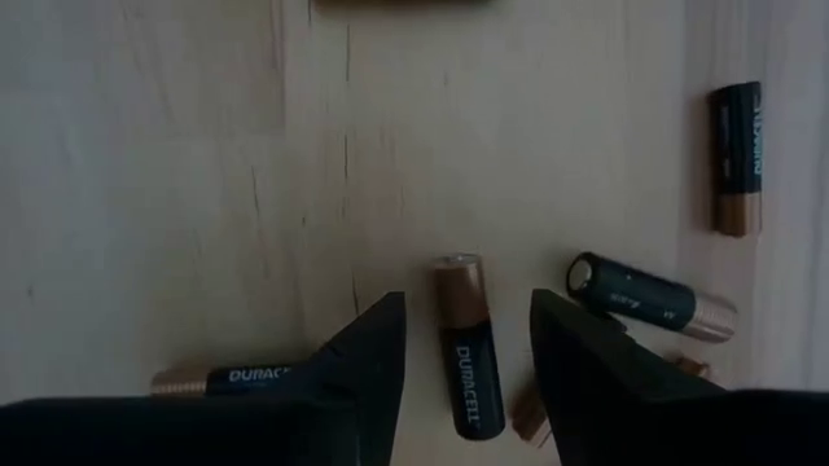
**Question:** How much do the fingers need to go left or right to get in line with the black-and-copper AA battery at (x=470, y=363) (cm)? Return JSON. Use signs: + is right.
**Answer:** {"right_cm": 0.3}

